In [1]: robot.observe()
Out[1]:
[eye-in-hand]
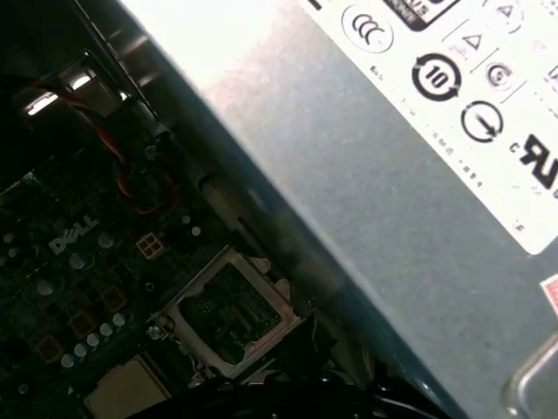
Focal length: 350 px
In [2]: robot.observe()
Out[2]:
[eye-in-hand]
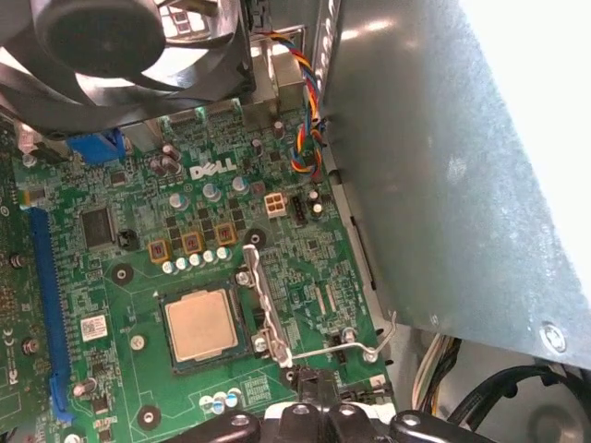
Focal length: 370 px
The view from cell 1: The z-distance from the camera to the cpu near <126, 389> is 16.2 centimeters.
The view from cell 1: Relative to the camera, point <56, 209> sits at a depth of 17.8 centimeters.
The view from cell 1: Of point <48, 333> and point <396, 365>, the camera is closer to point <396, 365>.
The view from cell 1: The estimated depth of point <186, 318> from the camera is 17.4 centimeters.
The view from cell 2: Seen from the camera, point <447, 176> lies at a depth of 9.8 centimeters.
